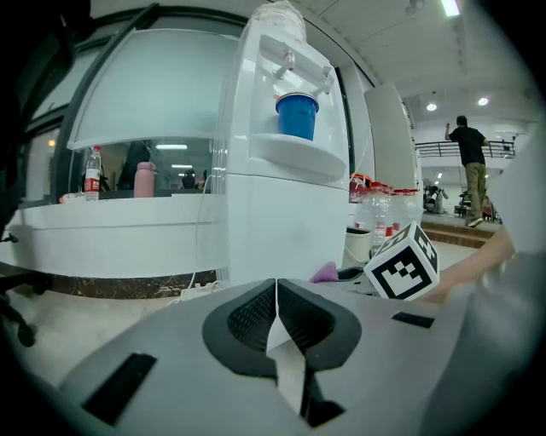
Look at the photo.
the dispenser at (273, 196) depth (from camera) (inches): 7.3
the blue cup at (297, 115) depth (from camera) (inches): 6.4
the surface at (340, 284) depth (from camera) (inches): 6.9
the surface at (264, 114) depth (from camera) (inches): 7.5
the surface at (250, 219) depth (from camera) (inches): 6.8
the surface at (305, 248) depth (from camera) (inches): 9.1
